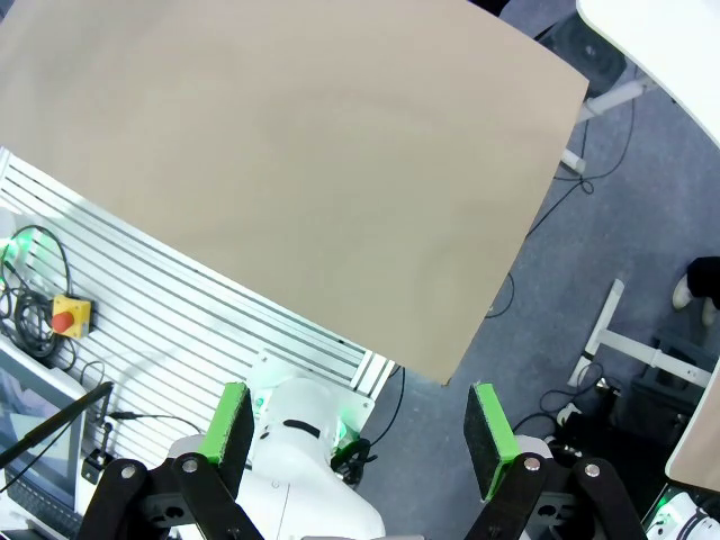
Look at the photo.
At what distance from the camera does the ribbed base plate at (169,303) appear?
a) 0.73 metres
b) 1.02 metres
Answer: a
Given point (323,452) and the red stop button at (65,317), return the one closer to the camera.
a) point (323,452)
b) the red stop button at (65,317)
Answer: a
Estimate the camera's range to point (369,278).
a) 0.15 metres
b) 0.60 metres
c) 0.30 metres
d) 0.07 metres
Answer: b
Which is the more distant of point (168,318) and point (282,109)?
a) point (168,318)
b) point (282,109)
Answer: a
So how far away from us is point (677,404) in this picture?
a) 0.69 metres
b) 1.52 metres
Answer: b
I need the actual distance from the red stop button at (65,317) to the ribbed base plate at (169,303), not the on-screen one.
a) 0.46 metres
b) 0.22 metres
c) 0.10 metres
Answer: b
